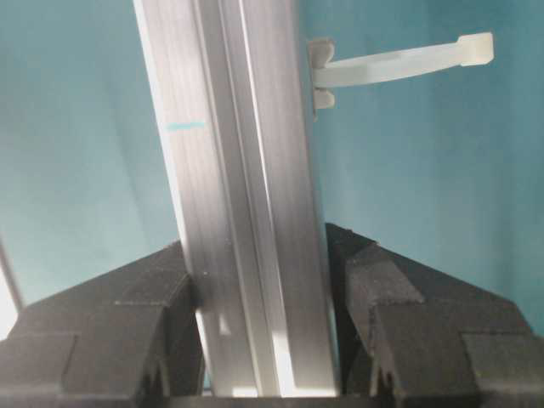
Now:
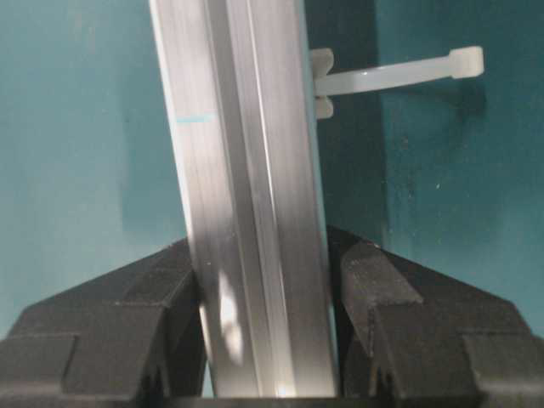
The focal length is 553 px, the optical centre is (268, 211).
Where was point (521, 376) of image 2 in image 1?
on the gripper
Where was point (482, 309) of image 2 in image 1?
on the gripper
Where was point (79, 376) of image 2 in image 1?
on the gripper
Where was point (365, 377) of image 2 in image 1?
on the gripper
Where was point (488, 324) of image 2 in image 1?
on the gripper
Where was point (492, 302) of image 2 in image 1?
on the gripper
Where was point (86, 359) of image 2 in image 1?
on the gripper
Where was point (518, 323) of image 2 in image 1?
on the gripper
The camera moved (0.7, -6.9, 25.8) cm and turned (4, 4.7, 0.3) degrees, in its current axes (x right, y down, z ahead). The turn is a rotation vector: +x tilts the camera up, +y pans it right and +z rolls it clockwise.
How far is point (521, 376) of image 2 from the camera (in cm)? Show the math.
In image 1: it moves with the camera, so can't triangulate
Depth ≈ 7.7 cm
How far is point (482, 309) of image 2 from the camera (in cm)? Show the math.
In image 1: it moves with the camera, so can't triangulate
Depth ≈ 8.7 cm
